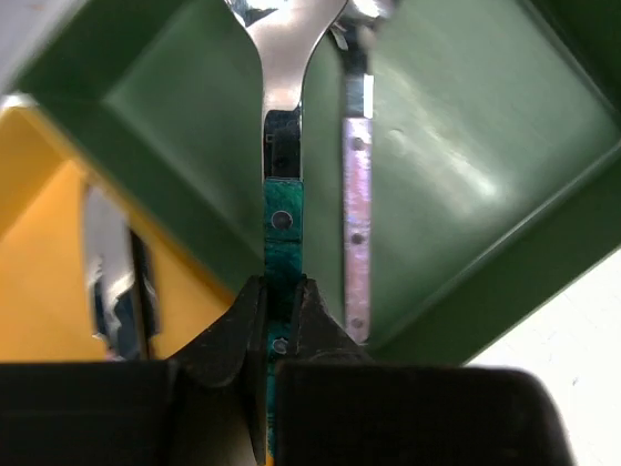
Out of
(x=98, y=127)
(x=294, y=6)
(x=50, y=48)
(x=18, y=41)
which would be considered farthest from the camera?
(x=18, y=41)

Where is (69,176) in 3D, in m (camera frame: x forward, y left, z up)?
(0.225, 0.126, 0.029)

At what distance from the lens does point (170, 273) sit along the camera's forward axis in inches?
9.27

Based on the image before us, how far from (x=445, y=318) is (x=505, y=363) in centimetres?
5.7

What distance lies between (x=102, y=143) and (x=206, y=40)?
0.071 m

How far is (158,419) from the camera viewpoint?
0.038 metres

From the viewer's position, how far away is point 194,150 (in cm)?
21.9

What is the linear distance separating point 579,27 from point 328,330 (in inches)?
7.19

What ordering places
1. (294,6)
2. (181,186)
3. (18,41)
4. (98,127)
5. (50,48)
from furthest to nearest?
(18,41), (181,186), (98,127), (50,48), (294,6)

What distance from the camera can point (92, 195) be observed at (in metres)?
0.223

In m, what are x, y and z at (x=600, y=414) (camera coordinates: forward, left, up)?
(0.246, -0.165, -0.103)

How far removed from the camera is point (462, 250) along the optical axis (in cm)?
22.5

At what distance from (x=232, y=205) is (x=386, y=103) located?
0.092 meters

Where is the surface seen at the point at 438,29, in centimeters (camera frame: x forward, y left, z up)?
(20.2, -5.9, 9.4)

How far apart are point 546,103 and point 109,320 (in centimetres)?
25.0

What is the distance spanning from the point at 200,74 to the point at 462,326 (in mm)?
172

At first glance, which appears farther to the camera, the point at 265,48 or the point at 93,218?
the point at 93,218

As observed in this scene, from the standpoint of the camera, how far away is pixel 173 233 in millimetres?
174

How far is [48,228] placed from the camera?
23.1cm

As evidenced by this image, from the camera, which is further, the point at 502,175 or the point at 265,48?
the point at 502,175

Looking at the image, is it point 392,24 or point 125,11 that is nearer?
point 125,11

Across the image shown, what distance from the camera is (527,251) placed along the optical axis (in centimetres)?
20.8

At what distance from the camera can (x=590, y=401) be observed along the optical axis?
24.4 cm
